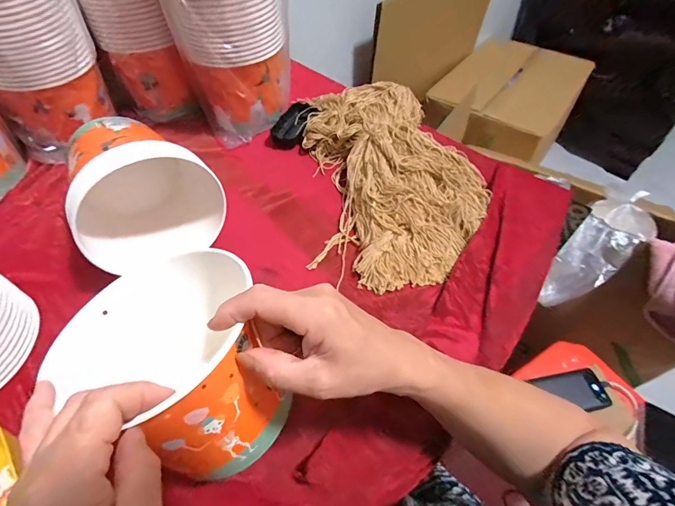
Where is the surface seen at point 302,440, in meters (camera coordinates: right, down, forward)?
(-0.034, 0.178, 0.345)

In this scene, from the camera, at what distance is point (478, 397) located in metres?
0.284

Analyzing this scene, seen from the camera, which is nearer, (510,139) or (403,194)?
(403,194)

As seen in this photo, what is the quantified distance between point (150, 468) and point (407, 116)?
56.5 cm

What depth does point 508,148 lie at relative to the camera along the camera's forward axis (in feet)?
4.533

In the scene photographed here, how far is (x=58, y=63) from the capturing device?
518 mm

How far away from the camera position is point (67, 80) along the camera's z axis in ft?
1.762

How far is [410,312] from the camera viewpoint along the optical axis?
447 millimetres

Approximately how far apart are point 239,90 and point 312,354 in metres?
0.513

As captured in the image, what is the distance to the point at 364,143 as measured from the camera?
0.567m

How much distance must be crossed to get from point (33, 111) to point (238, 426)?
1.965ft

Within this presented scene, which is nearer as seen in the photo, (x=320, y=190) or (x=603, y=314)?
(x=320, y=190)

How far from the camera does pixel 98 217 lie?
1.578 feet

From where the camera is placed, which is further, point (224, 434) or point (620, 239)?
point (620, 239)

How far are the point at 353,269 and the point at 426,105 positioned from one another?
1265 millimetres

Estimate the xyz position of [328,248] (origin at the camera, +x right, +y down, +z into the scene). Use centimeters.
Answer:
(-1.2, -0.7, 50.2)

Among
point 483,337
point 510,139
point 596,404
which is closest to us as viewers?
point 483,337

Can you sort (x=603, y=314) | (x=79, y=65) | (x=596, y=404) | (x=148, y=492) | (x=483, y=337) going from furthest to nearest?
1. (x=603, y=314)
2. (x=596, y=404)
3. (x=79, y=65)
4. (x=483, y=337)
5. (x=148, y=492)

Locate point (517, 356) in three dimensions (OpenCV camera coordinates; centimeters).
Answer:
(48.8, 27.9, 99.4)

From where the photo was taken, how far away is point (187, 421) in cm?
23.2

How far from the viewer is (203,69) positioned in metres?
0.585

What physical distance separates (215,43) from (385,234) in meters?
0.382

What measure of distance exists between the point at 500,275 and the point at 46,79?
2.270 feet
